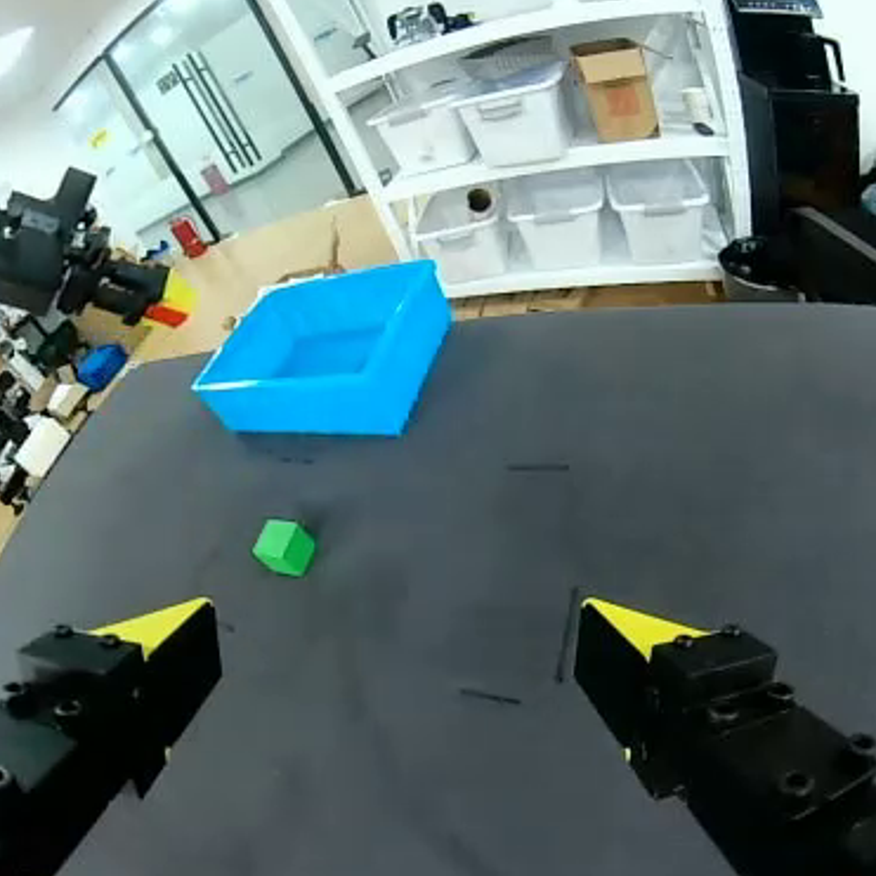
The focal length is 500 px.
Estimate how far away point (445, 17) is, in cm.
107.4
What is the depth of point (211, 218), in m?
3.818
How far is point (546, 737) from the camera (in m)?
0.220
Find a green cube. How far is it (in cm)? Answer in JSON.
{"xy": [284, 551], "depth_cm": 34.0}
